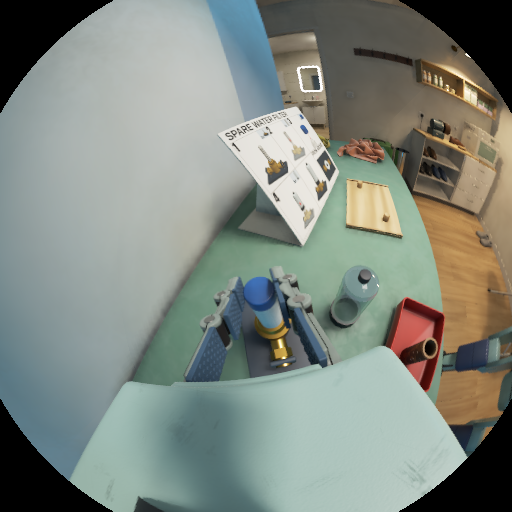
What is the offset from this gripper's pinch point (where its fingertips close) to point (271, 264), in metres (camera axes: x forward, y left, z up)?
(0.221, -0.033, 0.015)

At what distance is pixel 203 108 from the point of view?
0.33 m

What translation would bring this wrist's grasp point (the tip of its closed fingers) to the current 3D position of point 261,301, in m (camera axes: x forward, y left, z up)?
(-0.001, -0.004, -0.010)

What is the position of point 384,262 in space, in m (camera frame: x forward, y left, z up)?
(0.320, -0.286, -0.014)

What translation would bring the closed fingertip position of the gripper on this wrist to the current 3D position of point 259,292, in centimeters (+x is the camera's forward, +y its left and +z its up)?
(0.5, -0.2, -0.3)

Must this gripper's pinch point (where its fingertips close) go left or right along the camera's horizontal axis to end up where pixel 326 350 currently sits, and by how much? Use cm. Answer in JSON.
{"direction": "right", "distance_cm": 2.8}

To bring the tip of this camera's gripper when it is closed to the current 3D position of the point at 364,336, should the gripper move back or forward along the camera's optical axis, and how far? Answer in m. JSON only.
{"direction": "forward", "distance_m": 0.077}

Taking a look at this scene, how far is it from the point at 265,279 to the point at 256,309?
3.2 centimetres

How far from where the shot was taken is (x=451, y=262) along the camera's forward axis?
2.864ft

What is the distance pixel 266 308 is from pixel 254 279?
1.29 inches

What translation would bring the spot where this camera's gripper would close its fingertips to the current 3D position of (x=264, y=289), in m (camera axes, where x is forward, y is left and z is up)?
(0.006, -0.007, 0.000)

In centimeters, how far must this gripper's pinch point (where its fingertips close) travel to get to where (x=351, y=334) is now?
21.2

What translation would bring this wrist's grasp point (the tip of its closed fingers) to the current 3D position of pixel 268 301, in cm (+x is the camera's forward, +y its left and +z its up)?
(-0.1, -1.0, -1.0)

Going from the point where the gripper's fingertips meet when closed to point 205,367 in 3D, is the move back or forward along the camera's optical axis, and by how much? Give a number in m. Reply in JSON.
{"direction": "back", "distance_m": 0.090}

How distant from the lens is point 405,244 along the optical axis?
330mm

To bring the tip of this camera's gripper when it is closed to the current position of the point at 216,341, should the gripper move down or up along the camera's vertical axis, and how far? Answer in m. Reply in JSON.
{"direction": "down", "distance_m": 0.019}

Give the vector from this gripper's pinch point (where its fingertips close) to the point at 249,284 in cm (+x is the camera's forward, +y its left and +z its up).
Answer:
(1.4, 0.8, 0.4)

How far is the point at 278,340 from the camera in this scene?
245 mm

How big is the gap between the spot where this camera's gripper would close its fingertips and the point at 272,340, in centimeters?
12.4

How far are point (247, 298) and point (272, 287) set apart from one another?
0.03m
